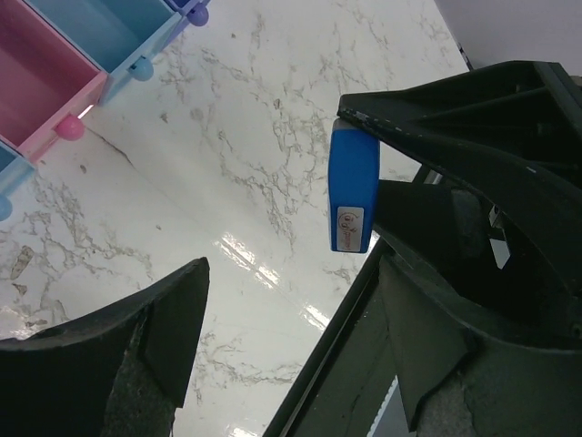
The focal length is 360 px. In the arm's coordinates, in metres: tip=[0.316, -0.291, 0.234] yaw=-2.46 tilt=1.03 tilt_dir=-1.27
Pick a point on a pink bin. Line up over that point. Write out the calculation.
Pink bin: at (49, 84)
Going straight down, the gripper lands at: (171, 248)
Gap right in the picture ~ -0.098 m
Gap up in the picture ~ 0.133 m
Picture right, in the arm's axes = (cos(yaw), sin(yaw)) = (cos(-2.46), sin(-2.46)) = (-0.777, -0.630)
Picture up, in the arm's axes = (-sin(yaw), cos(yaw)) = (0.630, -0.777)
Move = gap right * picture right + gap up * picture up = -0.098 * (-0.777, -0.630) + 0.133 * (0.630, -0.777) = (0.160, -0.042) m
New position = tip + move = (0.316, -0.291) + (0.160, -0.042) = (0.476, -0.333) m
Length of the move = sqrt(0.160**2 + (-0.042)**2) = 0.165 m
Lined up to begin with (within 0.02 m)? 0.165 >= 0.02, so no
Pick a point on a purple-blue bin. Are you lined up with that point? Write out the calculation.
Purple-blue bin: at (196, 14)
Going straight down, the gripper lands at: (171, 248)
Gap right in the picture ~ 0.007 m
Gap up in the picture ~ 0.202 m
Picture right, in the arm's axes = (cos(yaw), sin(yaw)) = (cos(-2.46), sin(-2.46)) = (-0.777, -0.630)
Picture up, in the arm's axes = (-sin(yaw), cos(yaw)) = (0.630, -0.777)
Move = gap right * picture right + gap up * picture up = 0.007 * (-0.777, -0.630) + 0.202 * (0.630, -0.777) = (0.122, -0.161) m
New position = tip + move = (0.316, -0.291) + (0.122, -0.161) = (0.438, -0.452) m
Length of the move = sqrt(0.122**2 + (-0.161)**2) = 0.202 m
Lined up (within 0.02 m)? 0.202 >= 0.02, so no
